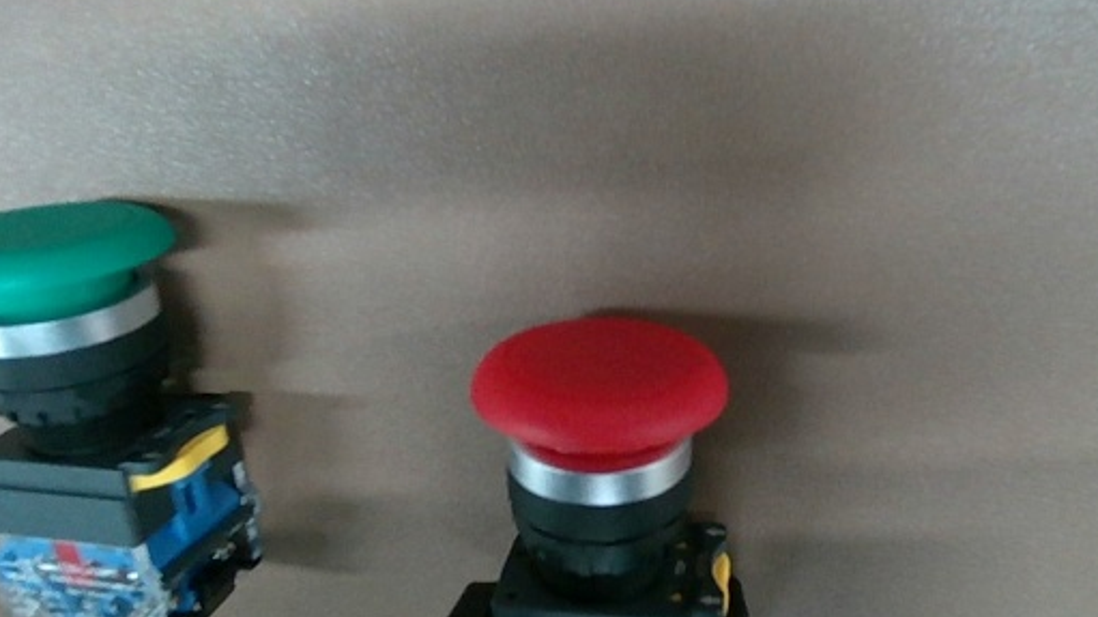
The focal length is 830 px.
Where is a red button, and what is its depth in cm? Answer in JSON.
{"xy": [598, 392], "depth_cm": 12.5}
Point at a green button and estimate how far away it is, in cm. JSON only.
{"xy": [39, 263], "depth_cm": 13.2}
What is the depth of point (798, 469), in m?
0.153
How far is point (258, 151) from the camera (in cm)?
14.9
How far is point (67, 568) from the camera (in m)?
0.150
